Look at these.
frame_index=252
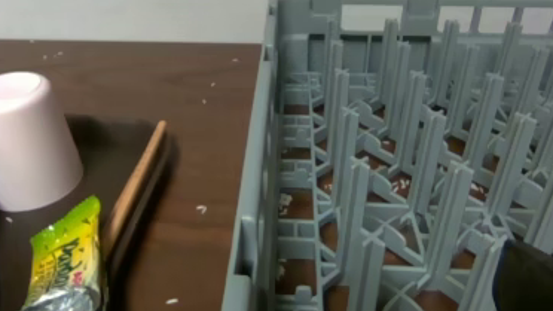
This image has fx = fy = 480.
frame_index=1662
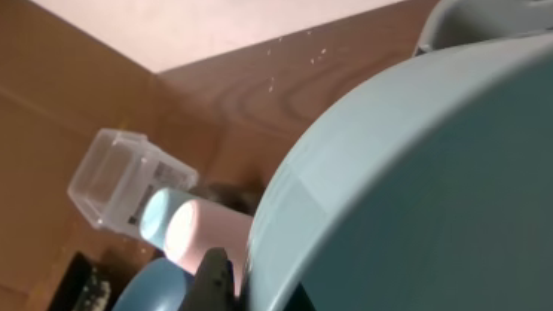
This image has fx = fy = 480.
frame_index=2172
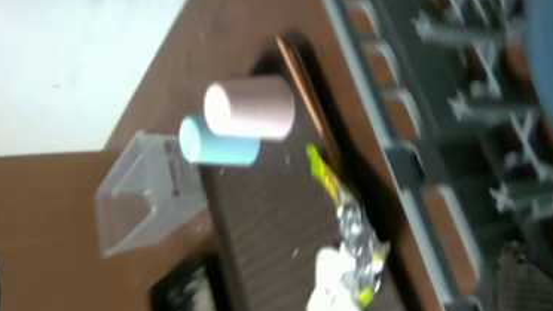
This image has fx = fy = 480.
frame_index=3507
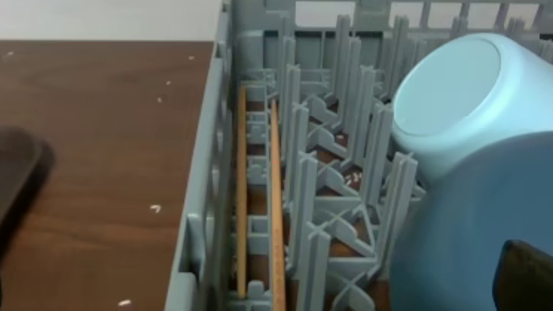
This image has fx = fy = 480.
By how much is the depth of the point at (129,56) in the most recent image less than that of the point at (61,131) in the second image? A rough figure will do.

57 cm

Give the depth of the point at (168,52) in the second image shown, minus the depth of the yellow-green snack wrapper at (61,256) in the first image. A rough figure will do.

72 cm

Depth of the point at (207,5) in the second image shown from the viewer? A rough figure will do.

69 cm

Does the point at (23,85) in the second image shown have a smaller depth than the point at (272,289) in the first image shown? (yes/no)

no

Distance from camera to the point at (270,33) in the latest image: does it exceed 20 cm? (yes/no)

yes

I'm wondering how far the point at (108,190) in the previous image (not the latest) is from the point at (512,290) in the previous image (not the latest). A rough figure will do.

94 cm

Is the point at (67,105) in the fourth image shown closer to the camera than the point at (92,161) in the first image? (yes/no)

no

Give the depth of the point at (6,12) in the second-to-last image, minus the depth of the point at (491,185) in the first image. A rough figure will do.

33 cm

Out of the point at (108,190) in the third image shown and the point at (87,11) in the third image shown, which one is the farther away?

the point at (108,190) in the third image shown

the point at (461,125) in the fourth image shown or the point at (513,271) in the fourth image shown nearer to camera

the point at (513,271) in the fourth image shown

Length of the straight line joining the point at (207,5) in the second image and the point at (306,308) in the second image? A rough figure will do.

67 cm

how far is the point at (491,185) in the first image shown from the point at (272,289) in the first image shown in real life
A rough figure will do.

19 cm

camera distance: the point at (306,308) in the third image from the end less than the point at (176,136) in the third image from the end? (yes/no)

yes

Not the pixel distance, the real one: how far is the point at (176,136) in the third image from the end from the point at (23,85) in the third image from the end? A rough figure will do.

49 cm

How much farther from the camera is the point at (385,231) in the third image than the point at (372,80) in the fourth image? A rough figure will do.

10 cm

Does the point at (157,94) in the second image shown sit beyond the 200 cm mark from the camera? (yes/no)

no

